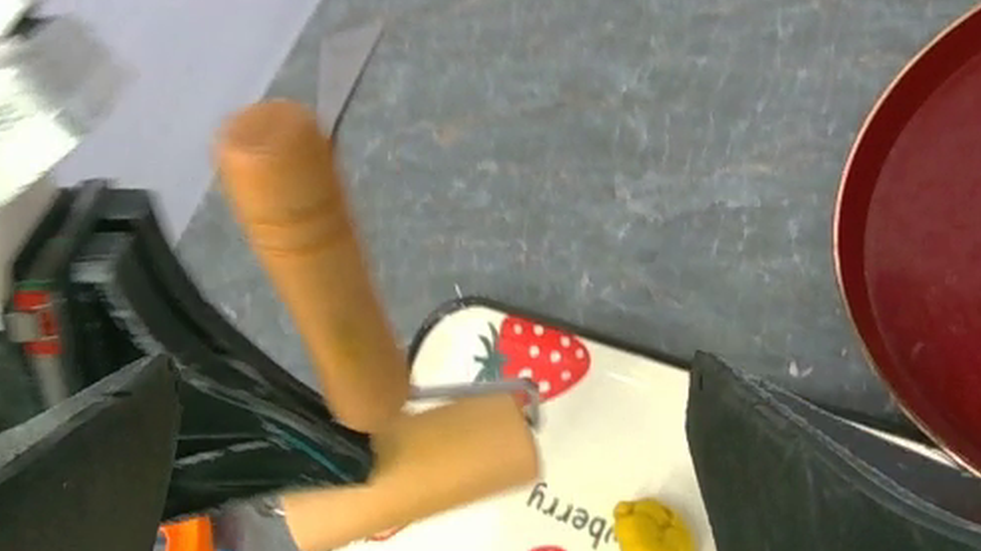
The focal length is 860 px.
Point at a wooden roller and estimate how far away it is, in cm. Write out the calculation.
Location: (283, 185)
Endpoints: (271, 282), (360, 251)
Size in pixels = sqrt((360 - 271)^2 + (282 - 251)^2) = 94 px
Actual size: about 2.5 cm
Distance from the camera = focal length * actual size / size in pixels = 860 * 2.5 / 94 = 22.9 cm
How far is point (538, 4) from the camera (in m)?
0.680
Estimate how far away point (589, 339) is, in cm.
53.1
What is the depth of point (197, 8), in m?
0.848
